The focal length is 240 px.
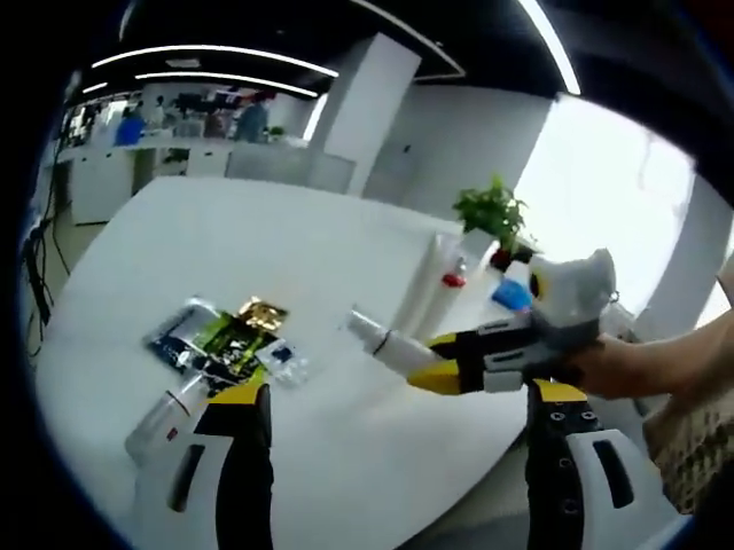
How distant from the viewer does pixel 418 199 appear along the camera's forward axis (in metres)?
2.981

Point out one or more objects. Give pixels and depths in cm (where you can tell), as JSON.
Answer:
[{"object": "small white tube", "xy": [161, 422]}, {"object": "tall white tube", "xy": [428, 281], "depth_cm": 29.1}, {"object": "red-collared pump bottle", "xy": [455, 275], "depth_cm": 32.3}, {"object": "potted plant", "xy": [494, 212], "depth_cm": 94.0}]

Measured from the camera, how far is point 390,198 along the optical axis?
3.287 meters

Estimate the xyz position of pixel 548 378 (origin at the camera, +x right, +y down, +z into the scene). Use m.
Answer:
(0.127, 0.078, 0.154)

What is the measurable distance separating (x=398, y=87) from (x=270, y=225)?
2.721 m

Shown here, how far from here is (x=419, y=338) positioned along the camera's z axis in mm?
352

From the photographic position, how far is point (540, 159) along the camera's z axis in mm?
1869

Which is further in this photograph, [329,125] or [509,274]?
[329,125]

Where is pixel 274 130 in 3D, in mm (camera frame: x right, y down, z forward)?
(-2562, -3355, 4136)

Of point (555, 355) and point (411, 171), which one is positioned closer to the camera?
point (555, 355)

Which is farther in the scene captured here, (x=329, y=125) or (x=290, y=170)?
(x=329, y=125)

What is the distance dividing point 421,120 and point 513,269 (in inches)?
119.72

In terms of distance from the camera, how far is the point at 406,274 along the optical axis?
23.73 inches

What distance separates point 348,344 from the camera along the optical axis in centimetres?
32.7

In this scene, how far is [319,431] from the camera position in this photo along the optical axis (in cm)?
20.2

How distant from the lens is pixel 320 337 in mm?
317

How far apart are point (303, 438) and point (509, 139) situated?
2.867 m

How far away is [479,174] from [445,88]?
148.3 cm
